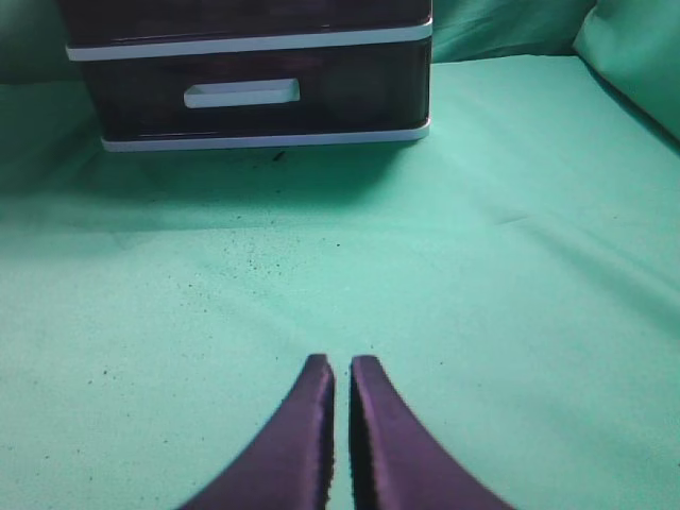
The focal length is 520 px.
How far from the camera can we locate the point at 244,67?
45.3cm

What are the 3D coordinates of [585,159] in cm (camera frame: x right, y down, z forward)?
(19.4, -6.1, 41.9)

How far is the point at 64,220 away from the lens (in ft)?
1.380

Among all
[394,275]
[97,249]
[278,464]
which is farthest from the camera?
[97,249]

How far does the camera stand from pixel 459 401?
25.2 cm

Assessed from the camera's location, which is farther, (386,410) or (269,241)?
(269,241)

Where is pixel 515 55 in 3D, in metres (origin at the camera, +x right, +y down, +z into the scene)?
(0.205, -0.213, 0.622)

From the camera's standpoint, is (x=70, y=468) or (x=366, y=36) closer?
(x=70, y=468)

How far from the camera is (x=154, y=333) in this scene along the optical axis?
309 mm

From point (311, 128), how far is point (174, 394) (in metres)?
0.283

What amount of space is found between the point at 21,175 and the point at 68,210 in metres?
0.104

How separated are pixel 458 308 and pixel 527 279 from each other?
1.92 inches

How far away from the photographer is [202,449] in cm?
24.5

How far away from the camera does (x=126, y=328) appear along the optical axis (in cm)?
31.4

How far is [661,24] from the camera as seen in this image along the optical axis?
470mm

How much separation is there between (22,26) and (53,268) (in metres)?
0.486

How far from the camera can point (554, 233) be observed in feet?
1.141

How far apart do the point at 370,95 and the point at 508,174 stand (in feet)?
0.454

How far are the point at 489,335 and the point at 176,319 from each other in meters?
0.183

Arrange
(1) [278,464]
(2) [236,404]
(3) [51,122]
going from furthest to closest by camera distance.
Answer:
(3) [51,122]
(2) [236,404]
(1) [278,464]

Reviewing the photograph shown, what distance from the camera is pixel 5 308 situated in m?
0.339

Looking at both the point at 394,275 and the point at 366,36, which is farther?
the point at 366,36

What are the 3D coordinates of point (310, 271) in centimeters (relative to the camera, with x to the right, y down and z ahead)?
(-2.1, 2.3, 34.0)
